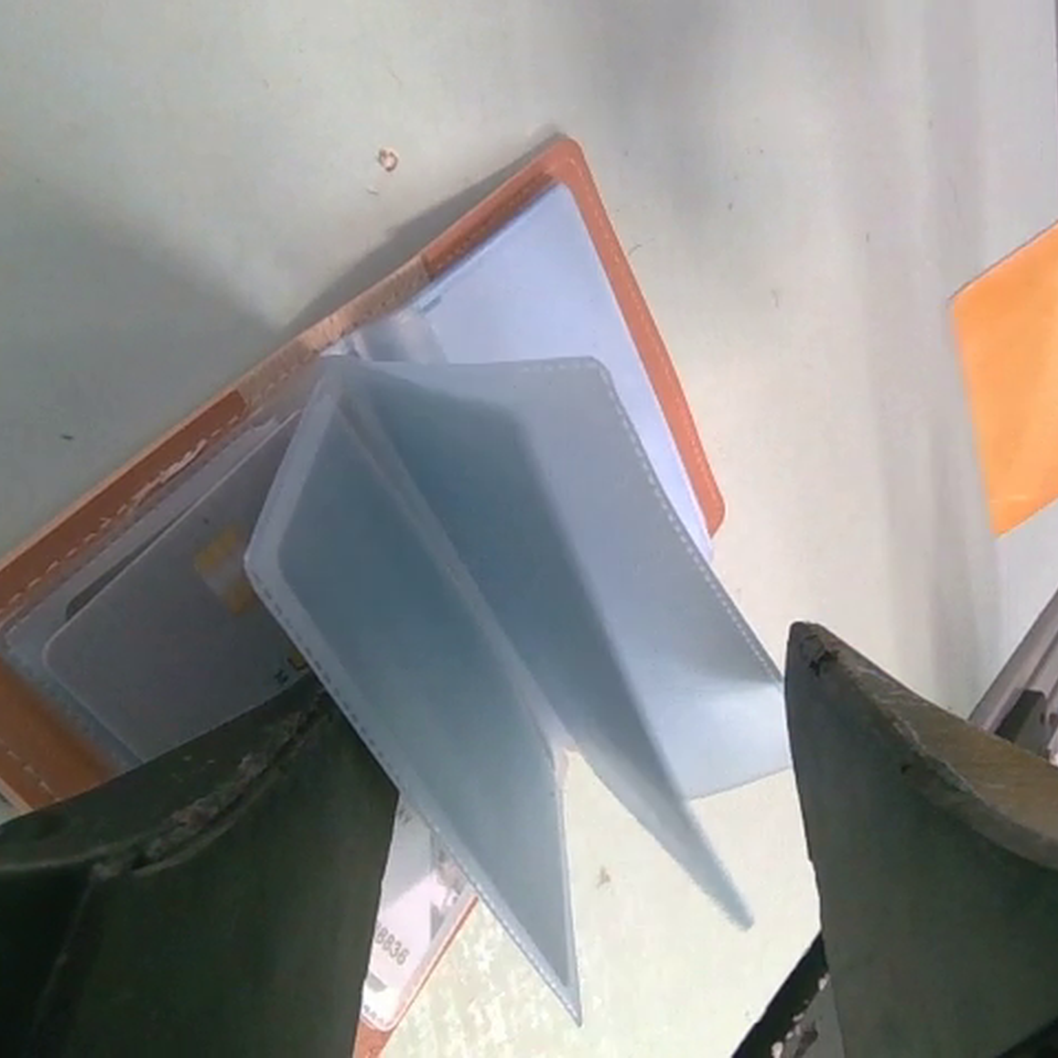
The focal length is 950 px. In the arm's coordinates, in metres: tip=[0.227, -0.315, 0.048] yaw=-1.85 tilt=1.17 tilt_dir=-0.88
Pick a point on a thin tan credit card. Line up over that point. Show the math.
Thin tan credit card: pixel (1045, 314)
Spot straight below the gripper: (596, 645)
Error right in the picture ~ 0.054 m
Error up in the picture ~ 0.054 m
Picture right, in the arm's axes = (cos(yaw), sin(yaw)) = (cos(-1.85), sin(-1.85)) = (-0.276, -0.961)
Picture up, in the arm's axes = (-sin(yaw), cos(yaw)) = (0.961, -0.276)
Move = error right * picture right + error up * picture up = 0.054 * (-0.276, -0.961) + 0.054 * (0.961, -0.276) = (0.037, -0.067) m
New position = tip + move = (0.227, -0.315) + (0.037, -0.067) = (0.264, -0.382) m
Length of the move = sqrt(0.037**2 + (-0.067)**2) = 0.077 m
Lined up before moving (within 0.02 m)? 0.077 >= 0.02, so no
